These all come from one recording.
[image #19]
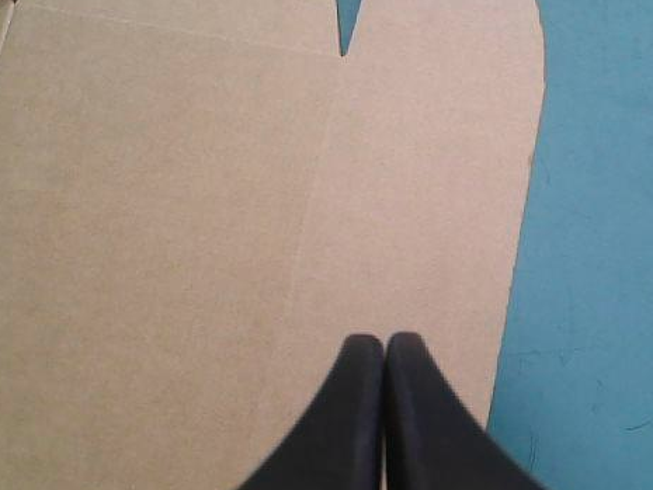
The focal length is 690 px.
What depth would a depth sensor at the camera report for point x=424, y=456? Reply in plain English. The z-distance from the camera to point x=424, y=456 is 8.2 centimeters.
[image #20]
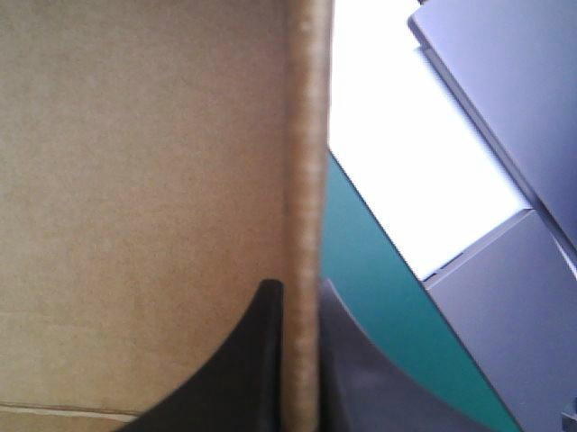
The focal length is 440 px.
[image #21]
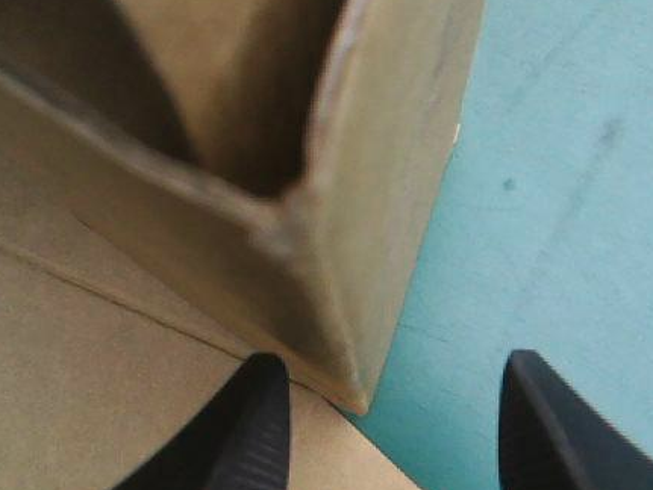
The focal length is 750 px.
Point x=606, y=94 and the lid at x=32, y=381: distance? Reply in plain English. The direct distance between point x=606, y=94 and the lid at x=32, y=381 works out to 19.8 centimeters.
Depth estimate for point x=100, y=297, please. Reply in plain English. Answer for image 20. Point x=100, y=297 appears at a camera distance of 15.7 centimeters.
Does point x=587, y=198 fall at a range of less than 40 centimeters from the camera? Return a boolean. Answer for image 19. true
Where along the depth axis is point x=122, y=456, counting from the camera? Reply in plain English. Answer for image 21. Seen from the camera, point x=122, y=456 lies at a depth of 22.3 centimeters.
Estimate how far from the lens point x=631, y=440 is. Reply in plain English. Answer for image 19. The depth of point x=631, y=440 is 29.8 centimeters.
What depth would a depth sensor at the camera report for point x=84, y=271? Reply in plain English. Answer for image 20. In camera coordinates, point x=84, y=271 has a depth of 15.6 centimeters.
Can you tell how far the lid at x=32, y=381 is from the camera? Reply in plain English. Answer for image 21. Relative to the camera, the lid at x=32, y=381 sits at a depth of 22.9 centimeters.
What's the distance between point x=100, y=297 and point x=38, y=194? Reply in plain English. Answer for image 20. A string stretched from point x=100, y=297 to point x=38, y=194 would measure 4.1 centimeters.
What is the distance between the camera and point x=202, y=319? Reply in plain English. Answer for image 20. Point x=202, y=319 lies at roughly 15.8 centimeters from the camera.
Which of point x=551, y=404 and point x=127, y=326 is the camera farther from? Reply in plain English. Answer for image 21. Comparing how far point x=551, y=404 and point x=127, y=326 are from the camera, the farther is point x=127, y=326.
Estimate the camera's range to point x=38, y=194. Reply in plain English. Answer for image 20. Along the camera's viewing axis, point x=38, y=194 is 15.3 centimeters out.
